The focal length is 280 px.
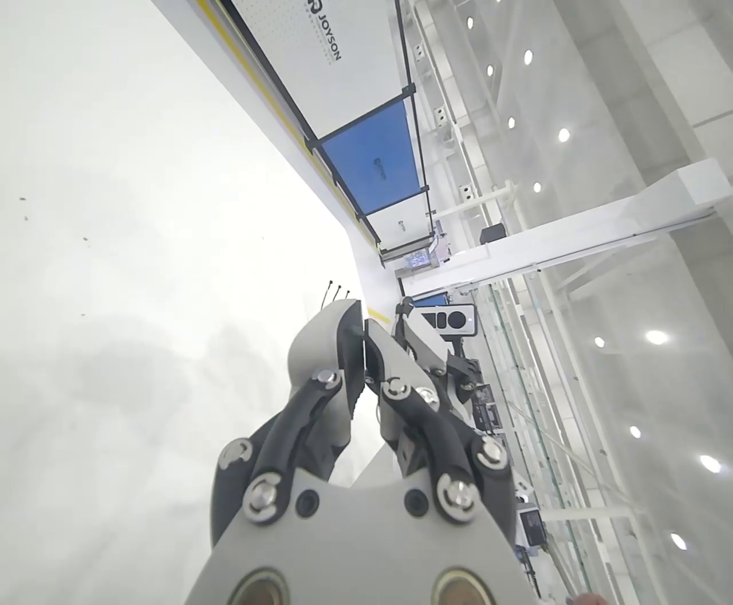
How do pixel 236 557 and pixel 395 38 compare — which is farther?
pixel 395 38

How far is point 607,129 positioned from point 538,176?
1284 millimetres

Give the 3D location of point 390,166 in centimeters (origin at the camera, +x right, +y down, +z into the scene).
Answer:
(32.4, -154.3, 263.0)

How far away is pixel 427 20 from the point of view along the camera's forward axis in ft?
15.368

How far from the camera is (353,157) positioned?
8.049ft

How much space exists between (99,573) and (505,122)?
5.923m

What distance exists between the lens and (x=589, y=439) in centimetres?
388.4

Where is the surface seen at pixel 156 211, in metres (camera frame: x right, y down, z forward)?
(-0.171, -0.090, 0.216)

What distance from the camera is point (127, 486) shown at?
150 mm

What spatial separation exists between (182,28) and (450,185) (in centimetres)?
460.6

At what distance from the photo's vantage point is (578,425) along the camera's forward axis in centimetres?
402.8

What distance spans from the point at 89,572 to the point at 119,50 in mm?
382

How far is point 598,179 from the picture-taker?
2.888 m

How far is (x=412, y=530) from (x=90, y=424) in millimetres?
185

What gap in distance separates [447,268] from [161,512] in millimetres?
3670

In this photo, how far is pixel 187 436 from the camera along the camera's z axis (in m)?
0.193

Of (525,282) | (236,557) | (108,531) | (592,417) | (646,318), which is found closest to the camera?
(236,557)

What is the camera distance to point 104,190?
0.590ft

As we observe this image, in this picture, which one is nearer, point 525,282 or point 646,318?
point 646,318

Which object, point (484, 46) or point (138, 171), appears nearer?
point (138, 171)

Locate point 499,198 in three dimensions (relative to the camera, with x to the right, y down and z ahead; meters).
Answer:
(2.560, -2.187, 4.717)

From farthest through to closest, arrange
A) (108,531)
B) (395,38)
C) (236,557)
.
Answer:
(395,38), (108,531), (236,557)

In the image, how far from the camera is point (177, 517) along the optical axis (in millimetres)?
170
